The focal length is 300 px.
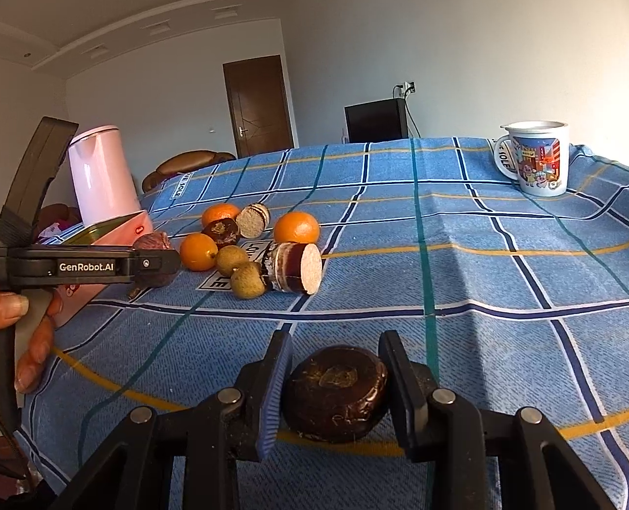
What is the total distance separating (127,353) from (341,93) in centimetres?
287.8

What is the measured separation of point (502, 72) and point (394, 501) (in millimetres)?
1443

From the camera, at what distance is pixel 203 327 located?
0.18 meters

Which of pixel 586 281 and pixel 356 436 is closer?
pixel 356 436

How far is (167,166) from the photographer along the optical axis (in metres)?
3.61

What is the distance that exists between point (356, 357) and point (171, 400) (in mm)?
99

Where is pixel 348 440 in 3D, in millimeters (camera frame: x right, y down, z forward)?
(9, 56, 78)

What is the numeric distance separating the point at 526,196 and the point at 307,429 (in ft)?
1.29

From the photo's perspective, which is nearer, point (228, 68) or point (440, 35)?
point (440, 35)

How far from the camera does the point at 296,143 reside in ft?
14.88

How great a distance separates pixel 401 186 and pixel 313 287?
10.75 inches

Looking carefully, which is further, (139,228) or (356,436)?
(139,228)

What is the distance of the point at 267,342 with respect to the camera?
159 mm

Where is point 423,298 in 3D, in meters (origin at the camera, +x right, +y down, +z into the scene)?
(0.063, 0.025, 0.165)

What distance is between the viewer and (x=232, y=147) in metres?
4.21

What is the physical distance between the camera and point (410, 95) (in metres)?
1.61

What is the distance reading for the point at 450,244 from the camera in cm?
21.5

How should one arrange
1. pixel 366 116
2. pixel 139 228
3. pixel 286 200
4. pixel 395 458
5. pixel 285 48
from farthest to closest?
pixel 285 48
pixel 366 116
pixel 286 200
pixel 139 228
pixel 395 458

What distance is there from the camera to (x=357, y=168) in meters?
0.47

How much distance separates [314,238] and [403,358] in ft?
0.60

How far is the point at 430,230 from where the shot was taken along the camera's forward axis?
251 mm

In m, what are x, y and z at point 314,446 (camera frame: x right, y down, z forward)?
(-0.001, 0.071, 0.095)

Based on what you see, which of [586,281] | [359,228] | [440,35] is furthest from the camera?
[440,35]
